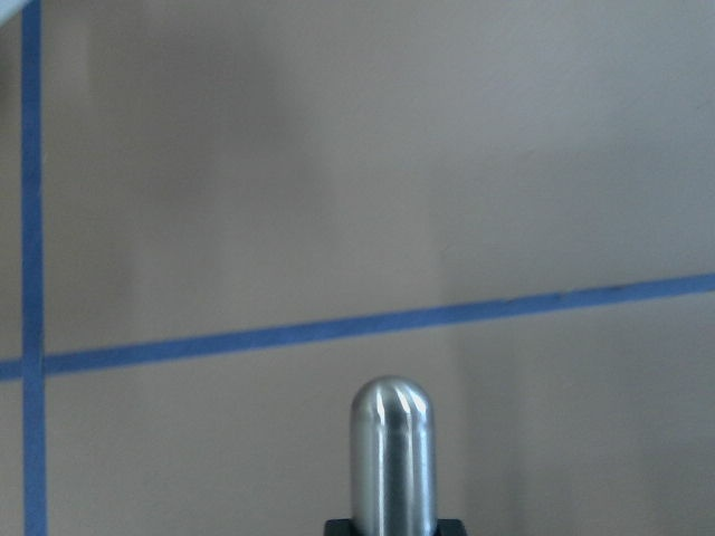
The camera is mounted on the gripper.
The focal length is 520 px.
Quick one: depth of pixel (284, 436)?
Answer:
approximately 9.8 in
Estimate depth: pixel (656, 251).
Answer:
approximately 11.2 in
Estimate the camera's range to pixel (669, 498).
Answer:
approximately 10.4 in
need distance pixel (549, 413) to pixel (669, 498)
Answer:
approximately 3.0 in
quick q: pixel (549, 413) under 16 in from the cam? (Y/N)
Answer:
Y
